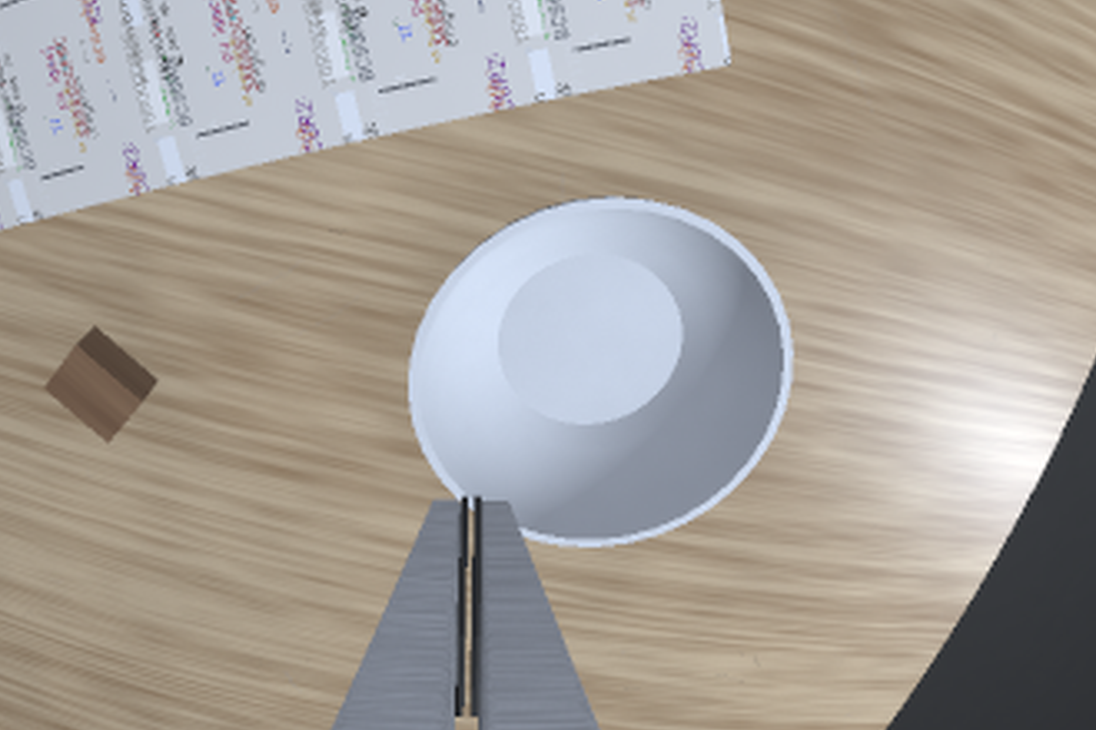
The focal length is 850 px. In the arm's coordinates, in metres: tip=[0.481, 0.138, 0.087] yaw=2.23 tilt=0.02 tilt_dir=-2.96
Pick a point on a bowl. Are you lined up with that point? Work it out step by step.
Bowl: at (602, 369)
Where the gripper would land: (471, 280)
Gap right in the picture: about 0.044 m
Gap up in the picture: about -0.036 m
Picture right, in the arm's axes = (cos(yaw), sin(yaw)) = (cos(2.23), sin(2.23)) = (-0.612, 0.790)
Picture up, in the arm's axes = (-sin(yaw), cos(yaw)) = (-0.790, -0.612)
Move = gap right * picture right + gap up * picture up = 0.044 * (-0.612, 0.790) + (-0.036) * (-0.790, -0.612) = (0.002, 0.057) m
Target = tip + move = (0.481, 0.138) + (0.002, 0.057) = (0.483, 0.195) m
Length of the move = sqrt(0.002^2 + 0.057^2) = 0.057 m
Lined up (within 0.02 m)? 0.057 >= 0.02, so no
